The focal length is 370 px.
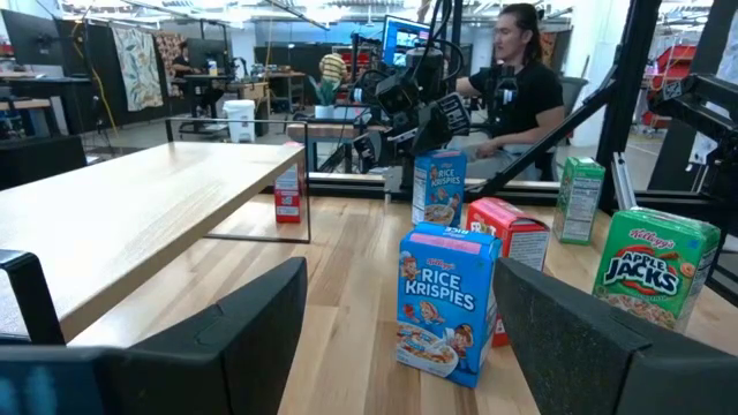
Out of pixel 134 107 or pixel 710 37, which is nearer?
pixel 710 37

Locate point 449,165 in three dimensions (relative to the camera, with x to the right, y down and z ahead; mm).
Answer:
(124, -72, 597)

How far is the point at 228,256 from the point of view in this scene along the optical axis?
528 mm

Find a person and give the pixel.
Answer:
[520, 85]

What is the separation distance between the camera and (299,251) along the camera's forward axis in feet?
1.79

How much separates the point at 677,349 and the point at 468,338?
0.25 metres

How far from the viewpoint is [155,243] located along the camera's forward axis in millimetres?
226

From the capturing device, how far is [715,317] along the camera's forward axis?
40.5 centimetres

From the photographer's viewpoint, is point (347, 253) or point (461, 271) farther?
point (347, 253)

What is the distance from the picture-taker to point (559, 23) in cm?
402.6

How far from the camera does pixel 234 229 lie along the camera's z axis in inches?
24.28

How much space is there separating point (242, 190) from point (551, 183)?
706 millimetres

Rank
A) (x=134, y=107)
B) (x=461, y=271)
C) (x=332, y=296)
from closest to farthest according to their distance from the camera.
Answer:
(x=461, y=271) < (x=332, y=296) < (x=134, y=107)

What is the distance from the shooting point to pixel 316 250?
545 millimetres

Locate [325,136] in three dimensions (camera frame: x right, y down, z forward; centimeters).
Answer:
(-21.9, -35.4, 179.2)

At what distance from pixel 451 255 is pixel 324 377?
15.4cm

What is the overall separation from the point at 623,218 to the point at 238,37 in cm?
436.1

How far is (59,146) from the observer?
2910mm
